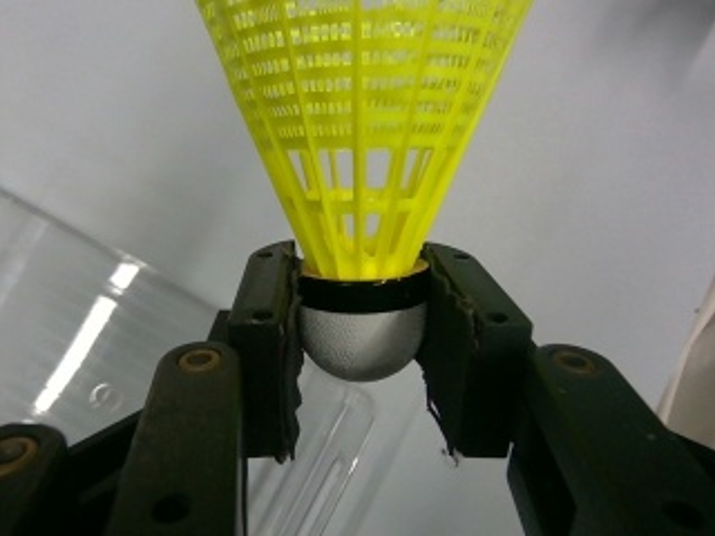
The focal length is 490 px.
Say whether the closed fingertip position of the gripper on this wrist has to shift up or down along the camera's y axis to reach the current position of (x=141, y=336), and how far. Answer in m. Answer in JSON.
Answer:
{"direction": "down", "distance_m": 0.033}

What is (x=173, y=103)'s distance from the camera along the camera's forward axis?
29.4 cm

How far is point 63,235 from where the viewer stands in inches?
10.88

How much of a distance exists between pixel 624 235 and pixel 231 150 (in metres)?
0.254

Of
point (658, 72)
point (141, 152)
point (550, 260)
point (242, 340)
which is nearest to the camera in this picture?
point (242, 340)

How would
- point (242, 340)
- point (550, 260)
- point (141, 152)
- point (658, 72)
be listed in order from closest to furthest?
point (242, 340), point (141, 152), point (550, 260), point (658, 72)

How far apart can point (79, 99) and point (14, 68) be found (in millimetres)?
46

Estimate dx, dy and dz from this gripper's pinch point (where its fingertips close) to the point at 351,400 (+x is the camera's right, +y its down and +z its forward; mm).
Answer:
(-3, 72, 176)

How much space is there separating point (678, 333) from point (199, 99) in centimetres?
33.3

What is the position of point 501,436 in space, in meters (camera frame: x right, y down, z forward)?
(0.022, 0.027, 0.078)

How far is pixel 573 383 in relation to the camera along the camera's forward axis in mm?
68

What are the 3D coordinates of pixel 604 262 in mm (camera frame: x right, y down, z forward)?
(154, -4, 319)

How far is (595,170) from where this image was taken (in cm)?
32.5

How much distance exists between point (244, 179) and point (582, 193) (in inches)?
8.42

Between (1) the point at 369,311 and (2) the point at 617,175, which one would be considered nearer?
(1) the point at 369,311

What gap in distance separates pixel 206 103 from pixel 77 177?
0.300 feet

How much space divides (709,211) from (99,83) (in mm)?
397

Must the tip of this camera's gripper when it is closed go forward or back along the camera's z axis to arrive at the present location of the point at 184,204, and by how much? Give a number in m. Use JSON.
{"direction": "forward", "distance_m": 0.174}

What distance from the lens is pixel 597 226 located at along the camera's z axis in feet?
1.054

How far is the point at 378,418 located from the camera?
291 millimetres

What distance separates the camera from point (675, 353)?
12.53 inches

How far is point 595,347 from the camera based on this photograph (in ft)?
1.027

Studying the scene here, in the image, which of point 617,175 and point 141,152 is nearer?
point 141,152

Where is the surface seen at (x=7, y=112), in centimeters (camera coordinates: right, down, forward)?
(-21.6, -9.6, 27.9)

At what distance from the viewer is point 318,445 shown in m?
0.285

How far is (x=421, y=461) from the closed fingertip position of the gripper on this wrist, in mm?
212

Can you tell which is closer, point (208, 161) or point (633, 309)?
point (208, 161)
